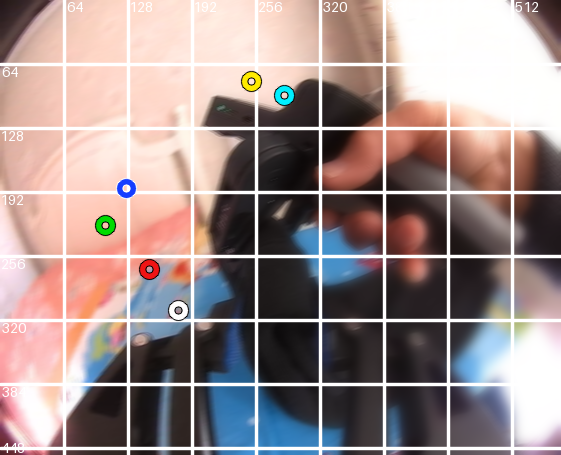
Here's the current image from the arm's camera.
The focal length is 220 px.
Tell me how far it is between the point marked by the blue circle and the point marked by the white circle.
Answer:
They're about 732 millimetres apart.
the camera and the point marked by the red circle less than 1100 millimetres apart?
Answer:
Yes
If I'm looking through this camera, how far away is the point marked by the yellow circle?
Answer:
Maybe 761 millimetres.
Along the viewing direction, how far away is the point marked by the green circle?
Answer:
Its depth is about 871 millimetres.
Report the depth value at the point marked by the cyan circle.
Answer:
Roughly 808 millimetres.
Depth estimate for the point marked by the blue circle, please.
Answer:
It's roughly 823 millimetres from the lens.
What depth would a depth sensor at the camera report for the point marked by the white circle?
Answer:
Around 436 millimetres.
